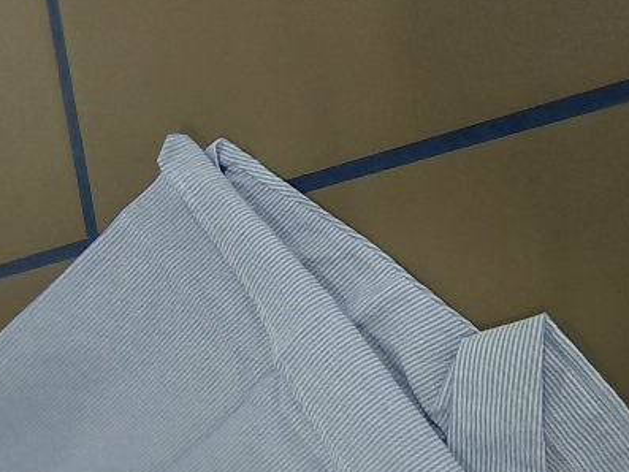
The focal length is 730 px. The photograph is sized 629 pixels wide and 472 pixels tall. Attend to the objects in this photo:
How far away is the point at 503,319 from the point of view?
351mm

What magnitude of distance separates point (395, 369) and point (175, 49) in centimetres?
23.5

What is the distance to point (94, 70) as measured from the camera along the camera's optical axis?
0.490 metres

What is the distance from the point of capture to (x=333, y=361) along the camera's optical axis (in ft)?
1.249

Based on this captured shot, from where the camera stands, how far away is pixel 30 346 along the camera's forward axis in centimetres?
48.5

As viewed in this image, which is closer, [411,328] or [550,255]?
[550,255]

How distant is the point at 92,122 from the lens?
490 millimetres

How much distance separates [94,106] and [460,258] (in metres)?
0.266

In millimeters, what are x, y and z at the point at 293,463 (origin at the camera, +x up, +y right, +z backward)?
(-123, -11, -395)

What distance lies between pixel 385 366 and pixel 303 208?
96mm

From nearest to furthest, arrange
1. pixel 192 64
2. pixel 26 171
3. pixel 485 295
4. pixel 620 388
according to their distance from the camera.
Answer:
pixel 620 388 → pixel 485 295 → pixel 192 64 → pixel 26 171

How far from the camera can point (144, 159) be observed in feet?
1.537

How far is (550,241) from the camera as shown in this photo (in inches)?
13.38

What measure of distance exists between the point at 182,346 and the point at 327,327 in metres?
0.105

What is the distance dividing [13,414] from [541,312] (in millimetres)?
351

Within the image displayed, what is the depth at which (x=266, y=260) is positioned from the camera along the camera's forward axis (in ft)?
1.333

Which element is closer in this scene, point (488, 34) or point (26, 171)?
point (488, 34)

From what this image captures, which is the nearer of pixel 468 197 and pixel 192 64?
pixel 468 197

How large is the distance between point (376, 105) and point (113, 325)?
0.708 ft

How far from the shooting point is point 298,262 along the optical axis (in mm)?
395

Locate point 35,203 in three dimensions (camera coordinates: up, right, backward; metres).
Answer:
(0.021, -0.187, -0.516)

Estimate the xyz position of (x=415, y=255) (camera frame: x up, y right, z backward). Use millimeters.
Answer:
(-10, 52, -375)

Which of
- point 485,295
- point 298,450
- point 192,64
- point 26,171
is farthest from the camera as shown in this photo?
point 26,171
